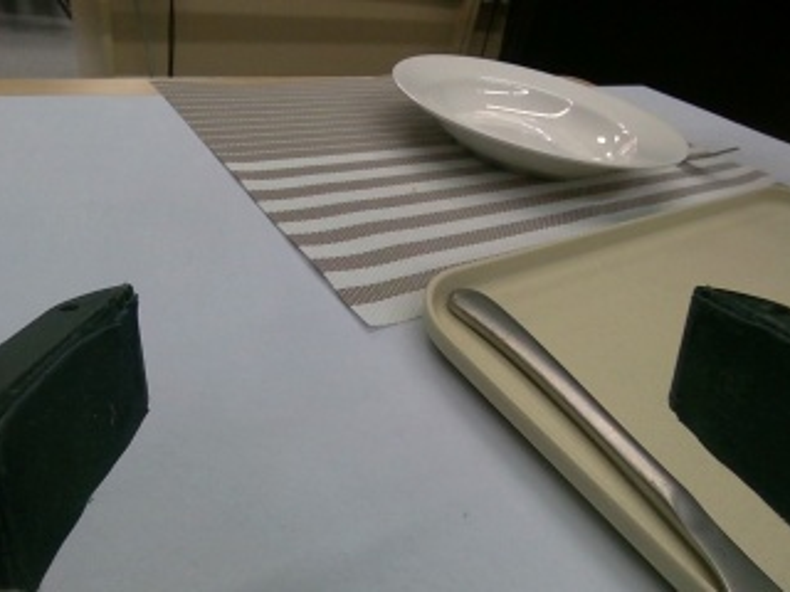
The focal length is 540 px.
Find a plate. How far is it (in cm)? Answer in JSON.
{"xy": [529, 117], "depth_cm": 44.5}
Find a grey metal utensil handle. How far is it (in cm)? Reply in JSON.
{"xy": [475, 309], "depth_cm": 21.6}
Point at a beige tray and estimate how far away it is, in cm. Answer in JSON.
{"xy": [596, 289], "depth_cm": 25.6}
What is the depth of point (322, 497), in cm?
15.1
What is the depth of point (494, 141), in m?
0.32
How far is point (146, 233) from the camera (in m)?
0.24
